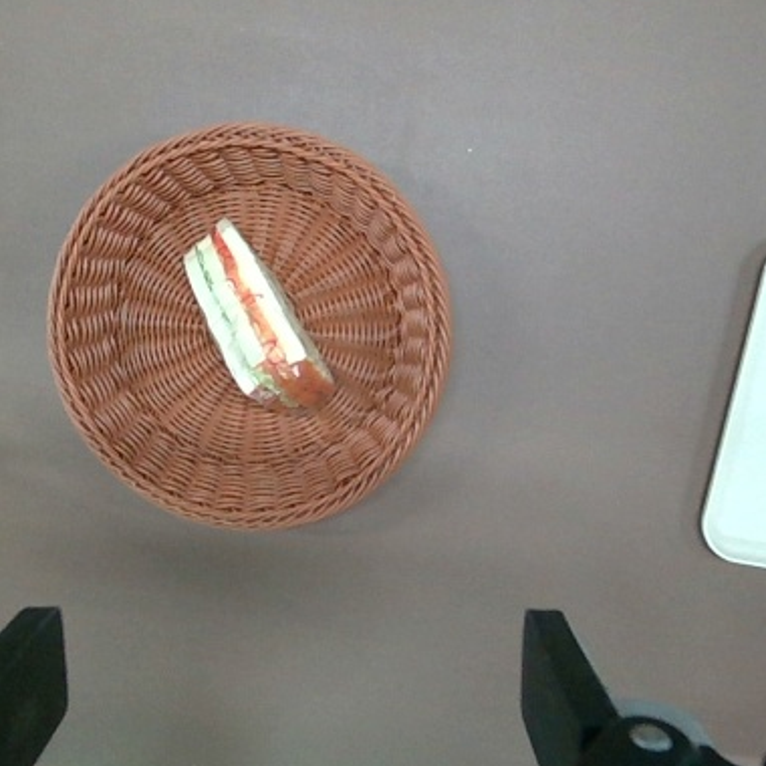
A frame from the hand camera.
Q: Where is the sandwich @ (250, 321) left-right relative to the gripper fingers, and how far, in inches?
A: left 2.2
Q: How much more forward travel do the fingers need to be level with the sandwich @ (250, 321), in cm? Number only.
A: 35.8
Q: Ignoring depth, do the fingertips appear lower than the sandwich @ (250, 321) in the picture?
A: yes
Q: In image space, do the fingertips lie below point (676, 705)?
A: no
